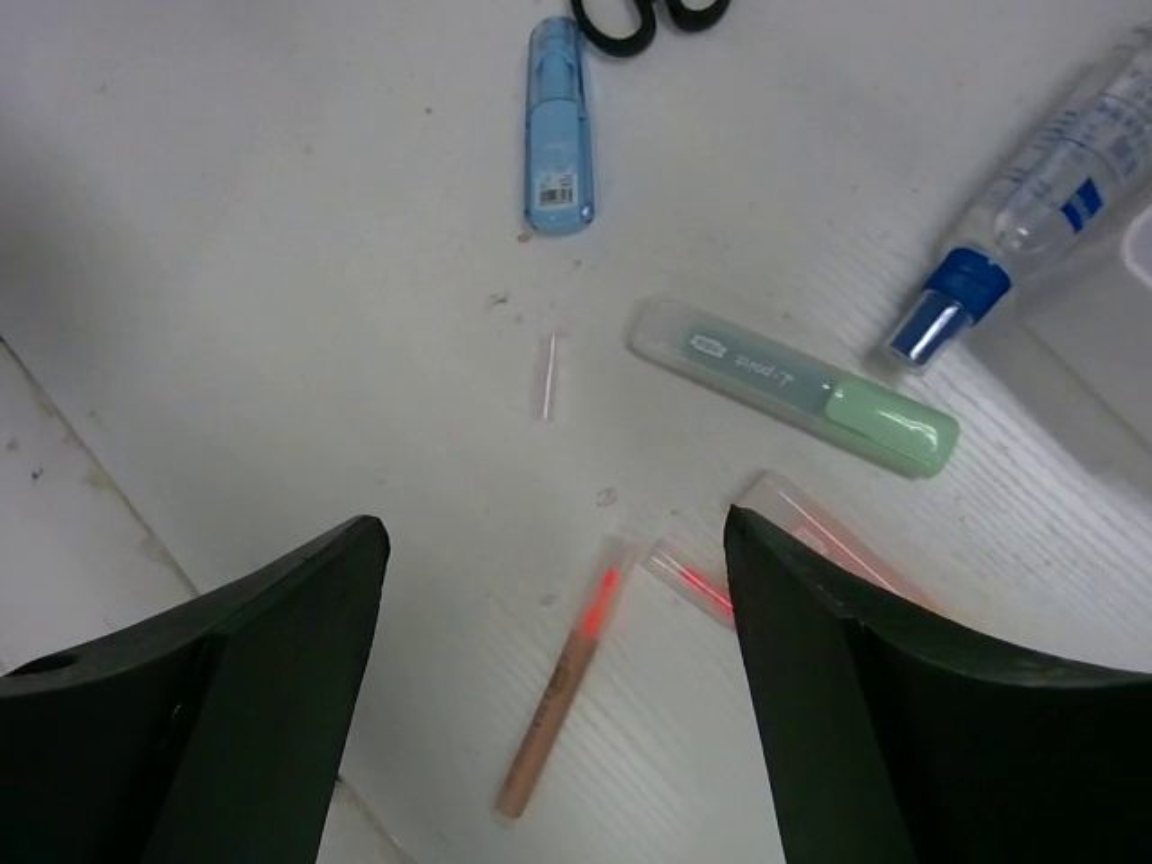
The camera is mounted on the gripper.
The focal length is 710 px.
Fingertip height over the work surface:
12.3 cm.
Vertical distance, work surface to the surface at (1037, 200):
2.7 cm.
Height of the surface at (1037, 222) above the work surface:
2.8 cm.
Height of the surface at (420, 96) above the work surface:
0.0 cm.
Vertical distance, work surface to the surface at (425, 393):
0.0 cm.
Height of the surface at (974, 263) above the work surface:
2.4 cm.
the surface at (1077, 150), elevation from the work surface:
2.7 cm.
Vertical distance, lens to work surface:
26.9 cm.
